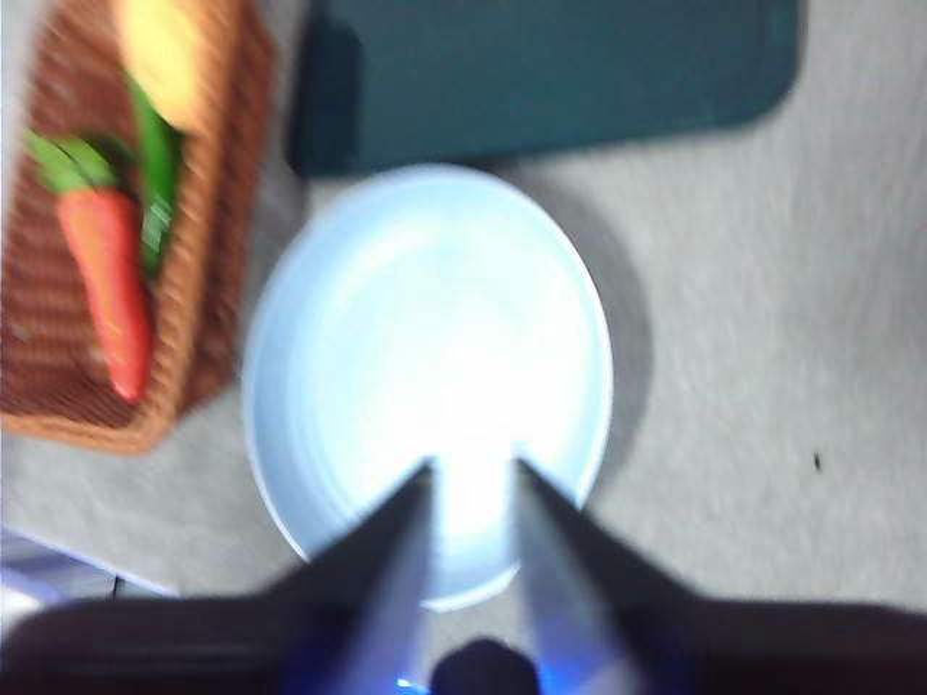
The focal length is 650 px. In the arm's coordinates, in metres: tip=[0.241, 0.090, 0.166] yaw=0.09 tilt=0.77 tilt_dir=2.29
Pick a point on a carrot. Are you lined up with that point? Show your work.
Carrot: at (106, 283)
Spot straight below the gripper: (672, 500)
Gap right in the picture ≈ -0.310 m
Gap up in the picture ≈ 0.121 m
Picture right, in the arm's axes = (cos(yaw), sin(yaw)) = (cos(0.09), sin(0.09)) = (0.996, 0.090)
Picture up, in the arm's axes = (-sin(yaw), cos(yaw)) = (-0.090, 0.996)
Move = gap right · picture right + gap up · picture up = -0.310 · (0.996, 0.090) + 0.121 · (-0.090, 0.996) = (-0.320, 0.093) m
Goal = tip + move = (0.241, 0.090) + (-0.320, 0.093) = (-0.079, 0.183) m
Length of the move = √((-0.320)² + 0.093²) = 0.333 m
Lined up (within 0.02 m)? 0.333 ≥ 0.02, so no
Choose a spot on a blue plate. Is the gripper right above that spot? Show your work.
Blue plate: at (436, 349)
Spot straight below the gripper: (672, 500)
Gap right in the picture ≈ -0.107 m
Gap up in the picture ≈ 0.070 m
Picture right, in the arm's axes = (cos(yaw), sin(yaw)) = (cos(0.09), sin(0.09)) = (0.996, 0.090)
Picture up, in the arm's axes = (-sin(yaw), cos(yaw)) = (-0.090, 0.996)
Move = gap right · picture right + gap up · picture up = -0.107 · (0.996, 0.090) + 0.070 · (-0.090, 0.996) = (-0.113, 0.060) m
Goal = tip + move = (0.241, 0.090) + (-0.113, 0.060) = (0.128, 0.150) m
Length of the move = √((-0.113)² + 0.060²) = 0.128 m
Lined up (within 0.02 m)? 0.128 ≥ 0.02, so no
